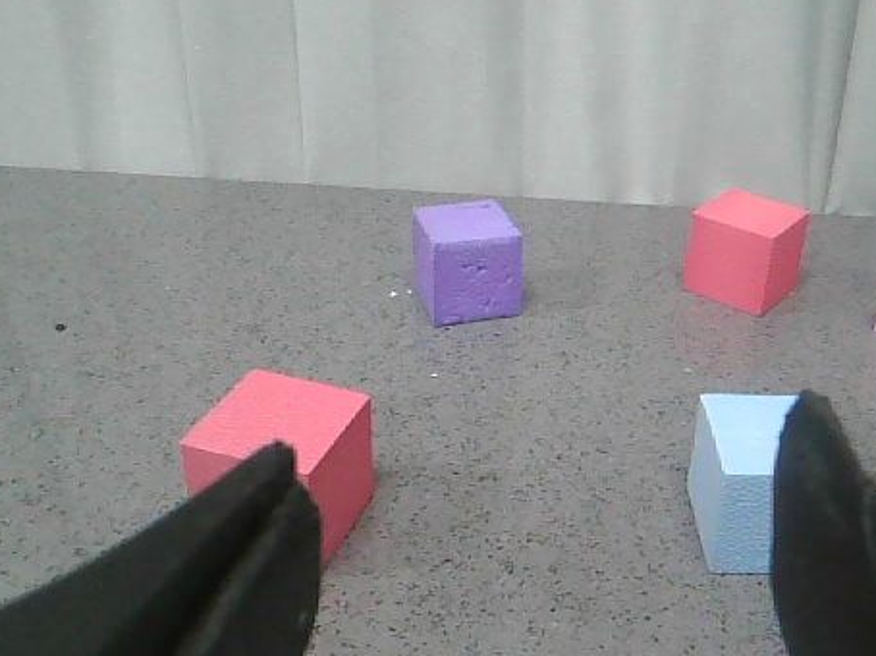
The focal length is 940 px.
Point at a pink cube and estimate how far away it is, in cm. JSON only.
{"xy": [323, 419], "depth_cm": 42.1}
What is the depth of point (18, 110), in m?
0.79
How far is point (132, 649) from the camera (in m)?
0.07
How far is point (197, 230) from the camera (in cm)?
71.9
